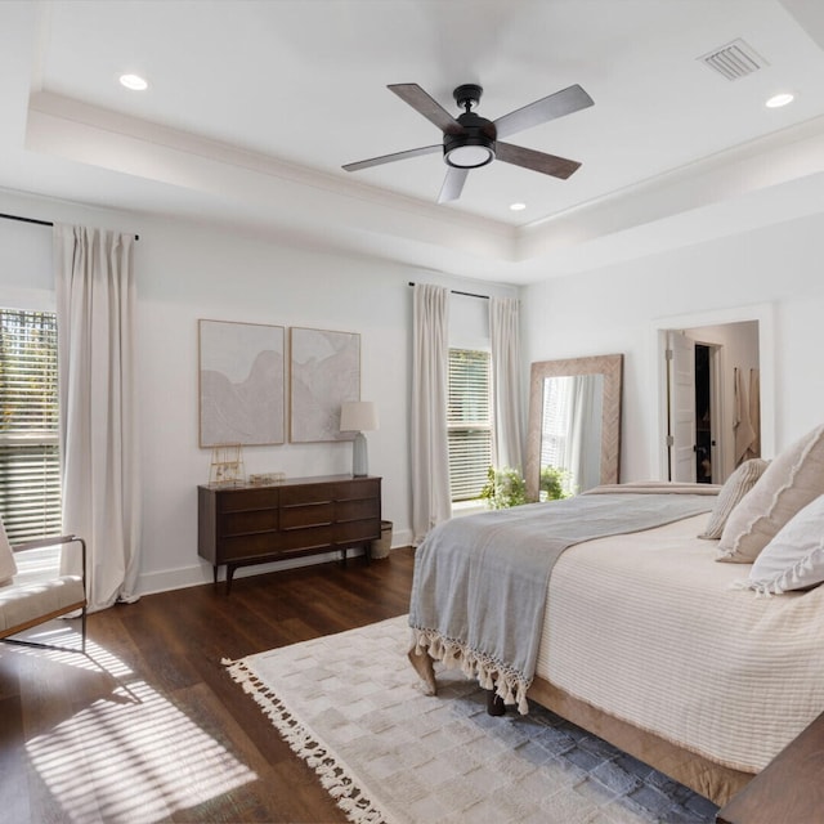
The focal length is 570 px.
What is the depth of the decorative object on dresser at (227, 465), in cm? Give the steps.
Opposite edges: (227, 446), (227, 484)
Physical span ≈ 29.8 cm
Span in the image = 484 − 446 = 38 px
Distance = focal length × physical span / span in the image = 570 × 29.8 / 38 = 447.0 cm
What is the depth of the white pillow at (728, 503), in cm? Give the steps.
Opposite edges: (756, 458), (702, 539)
Physical span ≈ 36.4 cm
Span in the image = √((756 − 702)² + (539 − 458)²) = 97 px
Distance = focal length × physical span / span in the image = 570 × 36.4 / 97 = 213.9 cm
